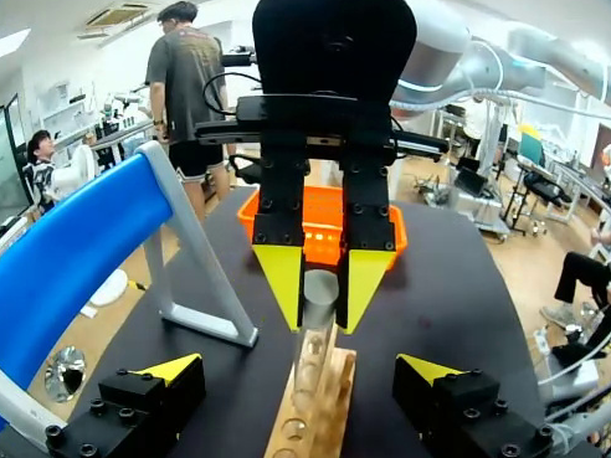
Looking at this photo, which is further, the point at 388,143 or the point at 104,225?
the point at 104,225

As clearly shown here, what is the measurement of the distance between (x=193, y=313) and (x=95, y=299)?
158.3 centimetres

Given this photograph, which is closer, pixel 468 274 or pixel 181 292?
pixel 181 292

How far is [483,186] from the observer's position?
181.4 cm

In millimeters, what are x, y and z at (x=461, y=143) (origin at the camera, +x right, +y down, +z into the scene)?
(2534, -1478, 3629)

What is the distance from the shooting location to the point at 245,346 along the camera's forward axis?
0.331 metres

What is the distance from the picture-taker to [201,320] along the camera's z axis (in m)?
0.349

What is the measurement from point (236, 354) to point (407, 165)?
11.660 feet

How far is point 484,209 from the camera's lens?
182.8 centimetres

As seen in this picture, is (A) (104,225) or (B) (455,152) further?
(B) (455,152)

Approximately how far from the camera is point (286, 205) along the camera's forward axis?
0.118 m

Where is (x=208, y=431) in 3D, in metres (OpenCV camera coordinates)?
(-0.114, 0.232, 0.224)

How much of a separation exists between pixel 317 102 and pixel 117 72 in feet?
18.917

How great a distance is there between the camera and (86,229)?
14.2 cm

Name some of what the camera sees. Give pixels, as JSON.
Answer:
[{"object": "blue curved stand", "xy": [49, 287]}]

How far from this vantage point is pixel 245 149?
12.101 ft

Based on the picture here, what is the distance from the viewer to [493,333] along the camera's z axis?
33.6cm

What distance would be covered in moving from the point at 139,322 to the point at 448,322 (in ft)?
1.669
